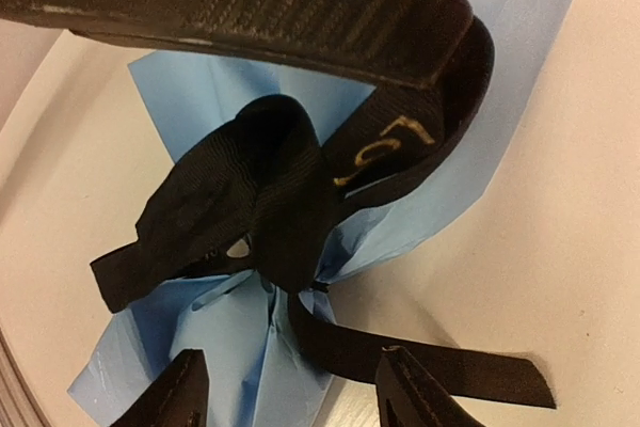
[request] What translation, sideways and vertical only, points the jaws at the dark bar at [278, 5]?
[reply] 0.004 m to the left, 0.089 m up.
